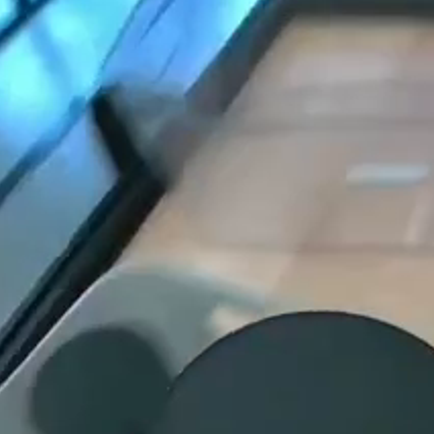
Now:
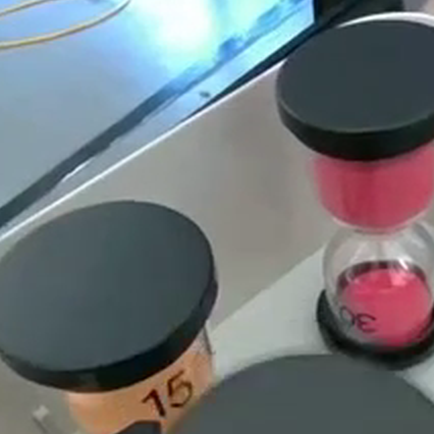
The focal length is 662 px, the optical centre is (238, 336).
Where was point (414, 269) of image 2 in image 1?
out of view
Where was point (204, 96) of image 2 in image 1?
[58, 166]
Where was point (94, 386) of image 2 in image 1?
out of view
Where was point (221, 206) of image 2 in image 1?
out of view
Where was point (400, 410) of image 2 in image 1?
moved
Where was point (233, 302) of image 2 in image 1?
out of view
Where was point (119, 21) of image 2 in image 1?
out of view
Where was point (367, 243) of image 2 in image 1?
out of view
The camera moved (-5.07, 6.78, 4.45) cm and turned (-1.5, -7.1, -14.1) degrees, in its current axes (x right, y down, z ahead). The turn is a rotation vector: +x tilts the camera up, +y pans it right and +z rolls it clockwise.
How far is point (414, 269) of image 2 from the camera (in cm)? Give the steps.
In image 1: out of view, so can't triangulate
Depth by eye ≈ 20.6 cm
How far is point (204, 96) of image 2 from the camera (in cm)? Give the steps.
In image 1: (58, 166)
Lens distortion: small
Without the rotation = (58, 166) rotated by (1.5, 7.1, 14.1) degrees = (190, 123)
Parallax in y = 123 - 96 = 27 px
Pixels from centre = 123 - 336 = -213 px
Depth = (focal length * move down - pixels from centre * move ahead) / parallax = (662 * 6.78 - (-213) * 4.45) / 27 = (4488.36 - (-947.85)) / 27 = 5436.21 / 27 = 201.3 cm
